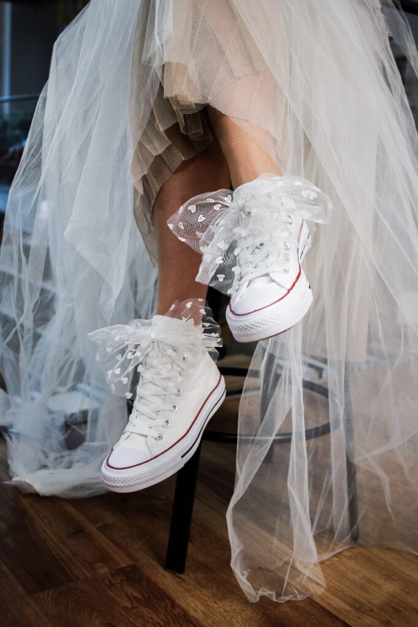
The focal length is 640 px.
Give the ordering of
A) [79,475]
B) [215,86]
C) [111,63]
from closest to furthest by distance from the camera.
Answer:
[215,86], [111,63], [79,475]

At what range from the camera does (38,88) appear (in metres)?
1.65

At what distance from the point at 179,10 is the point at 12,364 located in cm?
68

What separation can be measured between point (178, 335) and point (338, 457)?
0.28 m

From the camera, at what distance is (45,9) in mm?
1613

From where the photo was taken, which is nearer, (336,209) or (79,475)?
(336,209)

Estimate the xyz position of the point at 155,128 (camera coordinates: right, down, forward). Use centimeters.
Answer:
(-7, -24, 84)

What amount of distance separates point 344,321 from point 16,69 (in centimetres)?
123

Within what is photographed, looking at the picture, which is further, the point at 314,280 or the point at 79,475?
the point at 79,475

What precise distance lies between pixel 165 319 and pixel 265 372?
0.15 metres

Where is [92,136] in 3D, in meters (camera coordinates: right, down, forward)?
(-0.16, -0.25, 0.89)

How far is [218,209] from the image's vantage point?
0.75 metres

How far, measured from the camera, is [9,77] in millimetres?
1660

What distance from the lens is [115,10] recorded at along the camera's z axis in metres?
0.88

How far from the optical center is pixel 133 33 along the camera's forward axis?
0.85 metres

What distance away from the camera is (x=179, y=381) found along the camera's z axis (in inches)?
31.9

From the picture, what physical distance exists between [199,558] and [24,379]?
45 cm

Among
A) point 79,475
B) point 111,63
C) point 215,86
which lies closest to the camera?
point 215,86

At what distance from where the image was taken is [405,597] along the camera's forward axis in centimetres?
82

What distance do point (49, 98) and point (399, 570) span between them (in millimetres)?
849

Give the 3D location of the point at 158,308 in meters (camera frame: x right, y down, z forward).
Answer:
(-0.07, -0.01, 0.88)

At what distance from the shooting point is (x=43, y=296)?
3.78 feet

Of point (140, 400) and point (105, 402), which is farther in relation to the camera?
point (105, 402)
